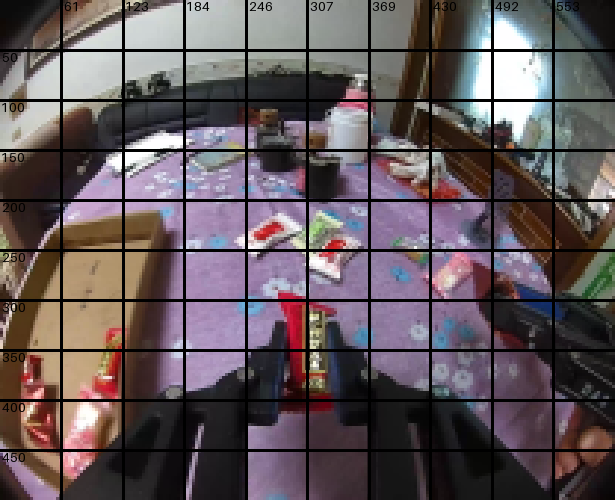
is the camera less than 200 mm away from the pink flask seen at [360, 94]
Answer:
no
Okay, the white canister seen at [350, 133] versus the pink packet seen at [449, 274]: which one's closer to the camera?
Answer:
the pink packet
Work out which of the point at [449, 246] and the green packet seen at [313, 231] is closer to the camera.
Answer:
the green packet seen at [313, 231]
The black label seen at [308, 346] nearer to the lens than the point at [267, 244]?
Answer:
yes
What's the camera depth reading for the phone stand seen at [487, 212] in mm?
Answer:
289 mm
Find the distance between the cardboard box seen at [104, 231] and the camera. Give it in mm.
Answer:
219 mm
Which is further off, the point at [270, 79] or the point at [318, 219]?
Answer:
the point at [270, 79]
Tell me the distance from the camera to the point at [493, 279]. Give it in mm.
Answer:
104 mm
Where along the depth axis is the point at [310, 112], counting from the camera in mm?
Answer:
1225 mm
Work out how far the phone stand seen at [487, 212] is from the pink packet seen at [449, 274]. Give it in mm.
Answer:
170 mm
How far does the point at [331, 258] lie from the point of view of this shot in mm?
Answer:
238 mm
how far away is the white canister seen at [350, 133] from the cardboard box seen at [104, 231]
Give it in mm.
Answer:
430 mm
